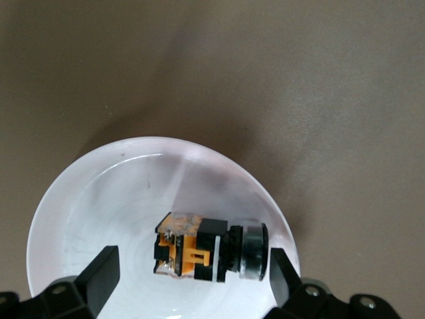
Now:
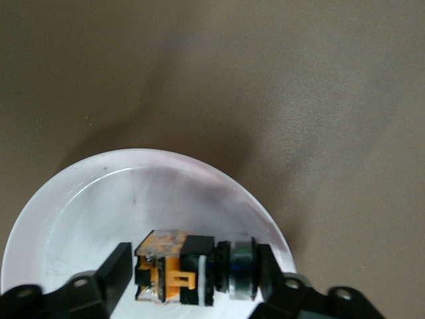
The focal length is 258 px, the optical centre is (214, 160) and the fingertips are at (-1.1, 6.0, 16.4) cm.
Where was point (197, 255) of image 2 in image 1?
[213, 236]
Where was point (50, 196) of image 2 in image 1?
[72, 179]
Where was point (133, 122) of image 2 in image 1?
[149, 112]
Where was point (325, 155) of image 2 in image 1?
[329, 148]
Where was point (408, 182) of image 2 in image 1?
[405, 176]
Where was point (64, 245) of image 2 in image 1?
[82, 225]
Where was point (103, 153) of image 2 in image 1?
[122, 140]
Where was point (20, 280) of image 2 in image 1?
[43, 257]
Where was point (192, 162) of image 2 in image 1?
[205, 151]
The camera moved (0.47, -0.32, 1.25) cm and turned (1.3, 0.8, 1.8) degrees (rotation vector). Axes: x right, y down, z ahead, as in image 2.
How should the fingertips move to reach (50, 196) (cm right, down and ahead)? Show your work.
Same point in image 1: (72, 179)
Lens distortion: small
Without the rotation = (72, 179) rotated by (-1.3, -0.8, -1.8) degrees = (68, 190)
Disparity in x = 68 - 50 = 18 px
Pixels from centre = 68 - 214 = -146 px
Depth = (focal length * move right - pixels from centre * move ahead) / disparity = (258 * 0.47 - (-146) * 1.25) / 18 = (121.26 - (-182.5)) / 18 = 303.76 / 18 = 16.9 cm
Right of the camera = (x - centre x) * depth / focal length = (50 - 214) * 16.9 / 258 = -10.7 cm
Down from the camera = (y - centre y) * depth / focal length = (196 - 160) * 16.9 / 258 = 2.4 cm
From the fingertips = (right, down, depth) - fingertips = (-10.7, 2.4, 16.9) - (-1.1, 6.0, 16.4) = (-9.6, -3.6, 0.5) cm
Between the fingers? no
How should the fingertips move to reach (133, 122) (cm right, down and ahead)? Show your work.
Same point in image 1: (149, 112)
Lens distortion: small, but the shift is too small to rely on once the turn is undone
Depth ~ 17.2 cm
Right of the camera = (x - centre x) * depth / focal length = (133 - 214) * 17.2 / 258 = -5.4 cm
Down from the camera = (y - centre y) * depth / focal length = (122 - 160) * 17.2 / 258 = -2.5 cm
From the fingertips = (right, down, depth) - fingertips = (-5.4, -2.5, 17.2) - (-1.1, 6.0, 16.4) = (-4.3, -8.5, 0.8) cm
Between the fingers? no
